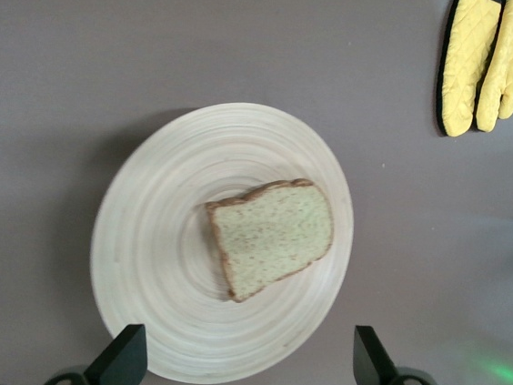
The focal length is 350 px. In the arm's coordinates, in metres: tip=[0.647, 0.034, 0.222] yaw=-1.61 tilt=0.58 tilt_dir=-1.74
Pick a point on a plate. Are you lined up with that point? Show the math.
Plate: at (160, 265)
Going straight down, the gripper lands at: (143, 252)
Gap right in the picture ≈ 0.017 m
Gap up in the picture ≈ -0.017 m
Picture right, in the arm's axes = (cos(yaw), sin(yaw)) = (cos(-1.61), sin(-1.61)) = (-0.039, -0.999)
Picture up, in the arm's axes = (-sin(yaw), cos(yaw)) = (0.999, -0.039)
Move = gap right * picture right + gap up * picture up = 0.017 * (-0.039, -0.999) + (-0.017) * (0.999, -0.039) = (-0.018, -0.016) m
Target = tip + move = (0.647, 0.034) + (-0.018, -0.016) = (0.629, 0.018) m
Distance to move = sqrt((-0.018)^2 + (-0.016)^2) = 0.024 m
Lined up (within 0.02 m)? 0.024 >= 0.02, so no
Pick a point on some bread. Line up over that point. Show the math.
Bread: at (272, 236)
Going straight down, the gripper lands at: (143, 252)
Gap right in the picture ≈ 0.138 m
Gap up in the picture ≈ -0.002 m
Picture right, in the arm's axes = (cos(yaw), sin(yaw)) = (cos(-1.61), sin(-1.61)) = (-0.039, -0.999)
Picture up, in the arm's axes = (-sin(yaw), cos(yaw)) = (0.999, -0.039)
Move = gap right * picture right + gap up * picture up = 0.138 * (-0.039, -0.999) + (-0.002) * (0.999, -0.039) = (-0.007, -0.138) m
Target = tip + move = (0.647, 0.034) + (-0.007, -0.138) = (0.640, -0.104) m
Distance to move = sqrt((-0.007)^2 + (-0.138)^2) = 0.138 m
Lined up before moving (within 0.02 m)? 0.138 >= 0.02, so no
